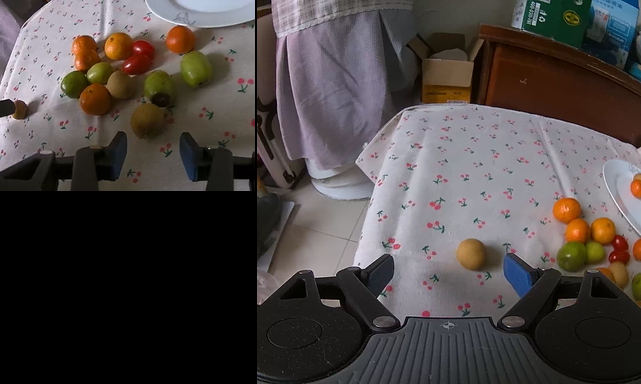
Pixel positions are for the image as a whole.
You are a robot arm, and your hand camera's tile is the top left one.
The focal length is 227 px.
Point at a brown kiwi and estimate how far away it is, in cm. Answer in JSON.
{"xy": [147, 120], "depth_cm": 17.5}
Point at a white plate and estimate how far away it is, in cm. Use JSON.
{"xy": [215, 19], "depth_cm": 22.5}
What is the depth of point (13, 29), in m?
0.565
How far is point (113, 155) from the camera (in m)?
0.097
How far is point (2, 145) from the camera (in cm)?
25.6
